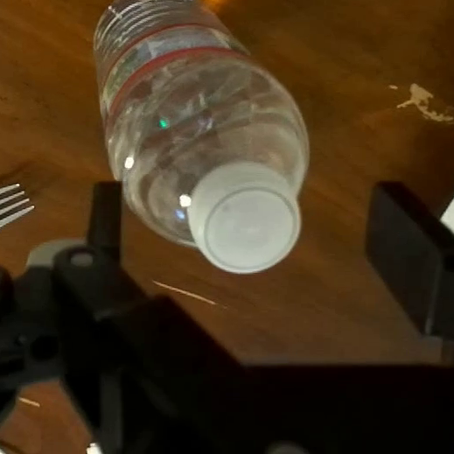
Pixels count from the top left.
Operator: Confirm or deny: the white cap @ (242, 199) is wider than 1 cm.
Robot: yes
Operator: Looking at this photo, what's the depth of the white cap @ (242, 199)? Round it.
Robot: 16 cm
